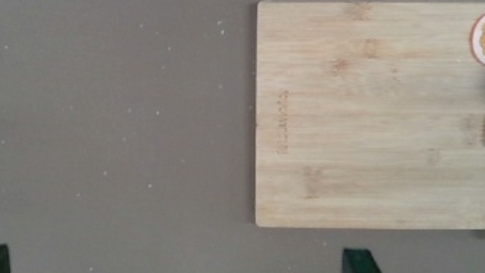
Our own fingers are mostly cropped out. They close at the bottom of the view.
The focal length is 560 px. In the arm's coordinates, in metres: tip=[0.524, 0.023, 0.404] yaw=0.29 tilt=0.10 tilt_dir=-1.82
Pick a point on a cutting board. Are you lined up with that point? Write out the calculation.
Cutting board: at (375, 92)
Spot straight below the gripper: (225, 34)
Gap right in the image ≈ 0.147 m
Gap up in the image ≈ -0.055 m
Image right, in the arm's axes = (cos(yaw), sin(yaw)) = (cos(0.29), sin(0.29)) = (0.958, 0.286)
Image up, in the arm's axes = (-sin(yaw), cos(yaw)) = (-0.286, 0.958)
Move = gap right × image right + gap up × image up = 0.147 × (0.958, 0.286) + (-0.055) × (-0.286, 0.958) = (0.157, -0.011) m
Goal = tip + move = (0.524, 0.023) + (0.157, -0.011) = (0.681, 0.012) m
Distance to move = √(0.157² + (-0.011)²) = 0.157 m
Lined up (within 0.02 m)? 0.157 ≥ 0.02, so no
